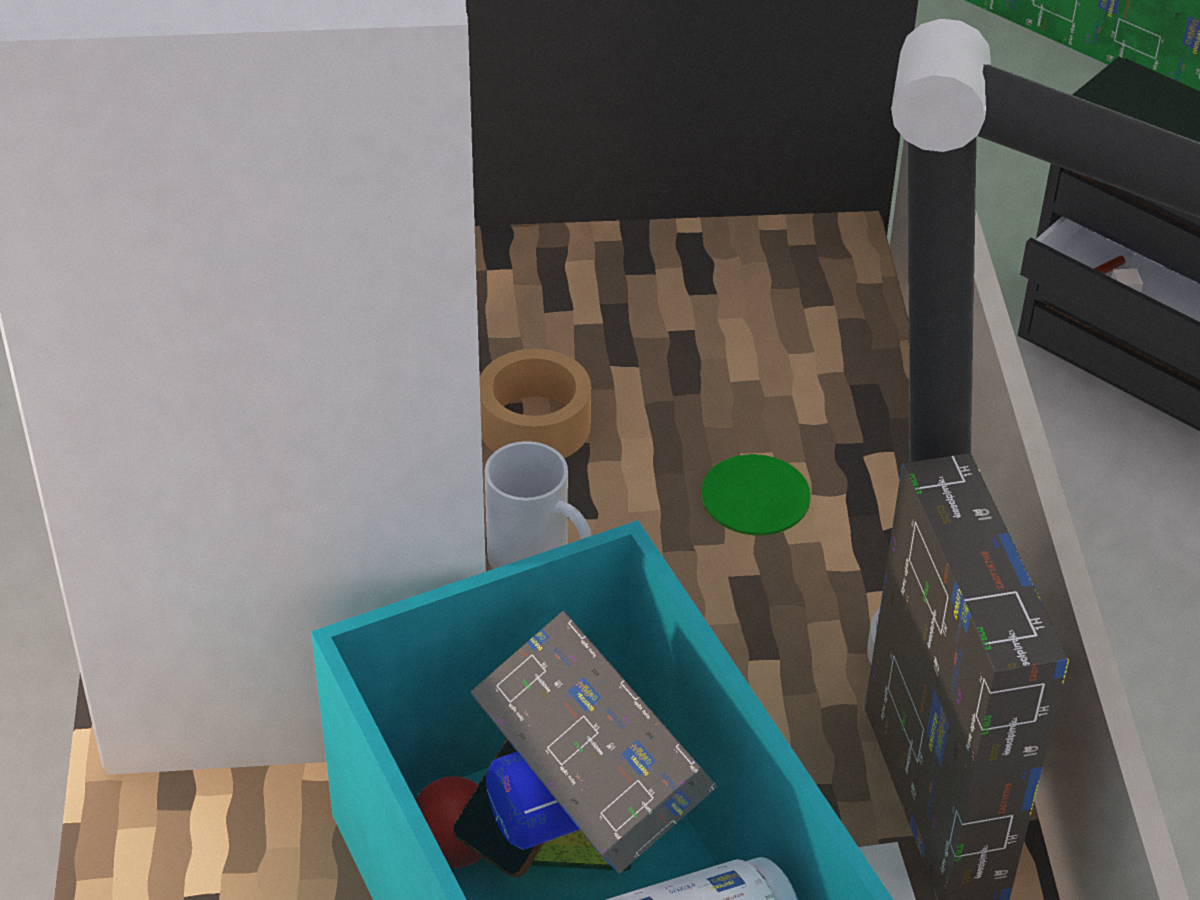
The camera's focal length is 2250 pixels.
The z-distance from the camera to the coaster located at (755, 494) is 2.0 meters.
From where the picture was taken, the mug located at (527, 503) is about 1.9 meters away.
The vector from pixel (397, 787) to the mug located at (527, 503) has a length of 0.4 meters.
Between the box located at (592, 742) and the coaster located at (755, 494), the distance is 0.5 meters.
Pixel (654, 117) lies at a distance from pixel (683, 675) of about 0.7 meters.
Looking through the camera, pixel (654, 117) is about 2.2 meters away.
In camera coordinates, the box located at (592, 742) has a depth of 1.6 meters.
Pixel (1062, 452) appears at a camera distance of 3.3 meters.
